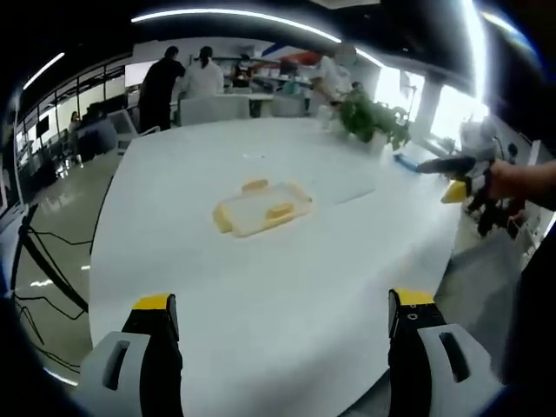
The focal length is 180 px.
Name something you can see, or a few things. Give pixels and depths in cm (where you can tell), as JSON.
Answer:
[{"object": "food container", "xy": [261, 208]}, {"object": "counter", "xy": [287, 287], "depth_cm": 24.3}]

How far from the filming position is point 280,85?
465.9cm

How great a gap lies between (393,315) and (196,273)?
251 mm

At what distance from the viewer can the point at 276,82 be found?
457.7cm

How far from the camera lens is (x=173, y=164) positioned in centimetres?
48.7

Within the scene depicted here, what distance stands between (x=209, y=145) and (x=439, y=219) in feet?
2.763

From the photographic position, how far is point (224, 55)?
341.2 centimetres

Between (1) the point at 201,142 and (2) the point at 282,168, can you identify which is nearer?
(2) the point at 282,168

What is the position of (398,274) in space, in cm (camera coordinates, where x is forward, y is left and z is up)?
(26.9, -20.7, -11.9)

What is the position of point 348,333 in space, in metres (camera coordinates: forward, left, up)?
(0.190, -0.086, -0.164)

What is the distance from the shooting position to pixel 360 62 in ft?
14.204

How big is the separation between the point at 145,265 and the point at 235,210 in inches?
7.92

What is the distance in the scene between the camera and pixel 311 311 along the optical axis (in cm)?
21.6

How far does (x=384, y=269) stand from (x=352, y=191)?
0.249 m

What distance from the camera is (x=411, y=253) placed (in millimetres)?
312

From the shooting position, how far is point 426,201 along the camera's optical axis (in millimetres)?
503

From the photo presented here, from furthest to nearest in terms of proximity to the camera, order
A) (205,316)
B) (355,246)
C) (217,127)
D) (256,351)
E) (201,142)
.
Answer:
(217,127) > (201,142) > (355,246) > (205,316) > (256,351)

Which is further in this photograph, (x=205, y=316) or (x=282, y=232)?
(x=282, y=232)
